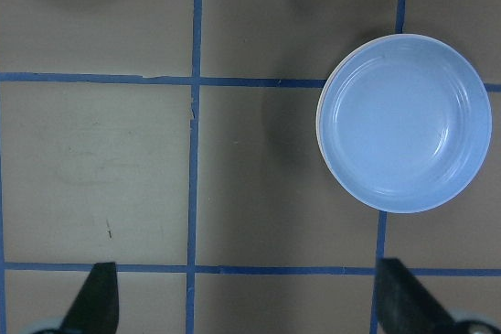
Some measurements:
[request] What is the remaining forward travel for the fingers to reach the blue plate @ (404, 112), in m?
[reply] Approximately 0.357 meters
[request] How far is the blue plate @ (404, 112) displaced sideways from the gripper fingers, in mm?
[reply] 223 millimeters to the right
